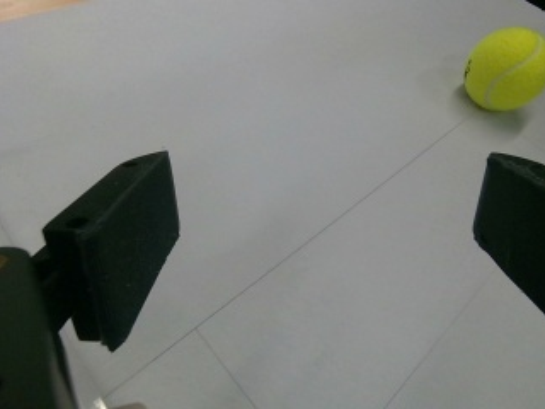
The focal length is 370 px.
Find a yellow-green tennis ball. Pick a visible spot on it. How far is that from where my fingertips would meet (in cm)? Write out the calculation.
Where the fingertips would meet: pixel (319, 188), depth ~ 10.8 cm
Yellow-green tennis ball: pixel (510, 65), depth ~ 28.7 cm
Ahead = object depth - fingertip depth = 28.7 - 10.8 = 17.9 cm
Right of the fingertips ~ 15.7 cm
Down from the fingertips ~ -10.4 cm
Straight-line distance = sqrt(ahead**2 + right**2 + down**2) = sqrt(17.9**2 + 15.7**2 + (-10.4)**2) = 26.0 cm
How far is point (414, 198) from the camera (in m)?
0.261
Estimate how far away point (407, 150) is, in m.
0.287
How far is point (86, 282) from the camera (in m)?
0.067
